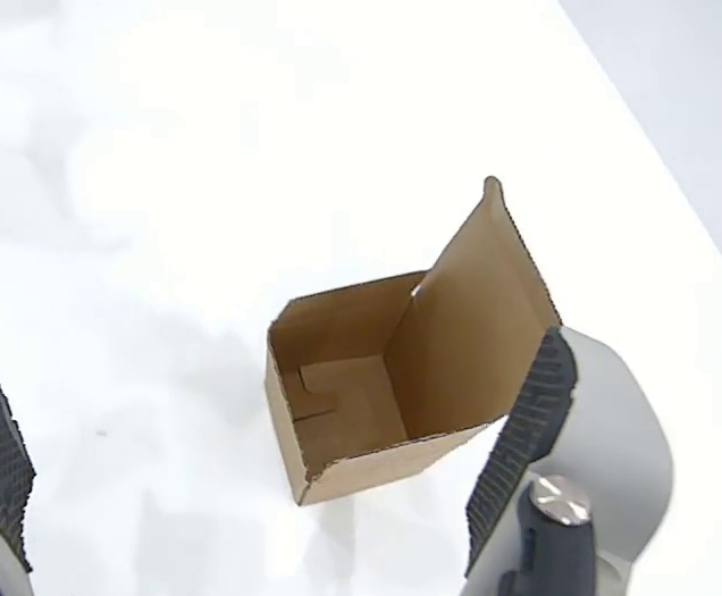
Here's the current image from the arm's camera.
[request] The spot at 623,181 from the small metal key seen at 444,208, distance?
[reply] not found
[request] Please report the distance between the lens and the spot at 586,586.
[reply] 72 millimetres
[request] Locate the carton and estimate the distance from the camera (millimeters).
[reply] 379,385, 356 millimetres
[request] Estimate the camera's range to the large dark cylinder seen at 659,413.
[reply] not in the image
